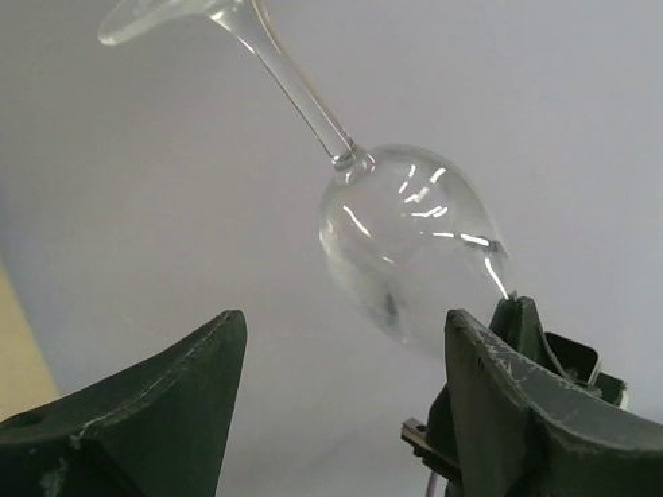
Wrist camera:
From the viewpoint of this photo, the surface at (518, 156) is 59 centimeters away.
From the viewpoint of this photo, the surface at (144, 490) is 8 centimeters away.
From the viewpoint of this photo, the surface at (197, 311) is 64 centimeters away.
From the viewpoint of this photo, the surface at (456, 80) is 59 centimeters away.
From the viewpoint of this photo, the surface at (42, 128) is 68 centimeters away.
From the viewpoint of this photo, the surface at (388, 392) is 61 centimeters away.
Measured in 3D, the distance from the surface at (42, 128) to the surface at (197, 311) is 30 centimeters.
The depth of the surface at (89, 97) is 66 centimeters.
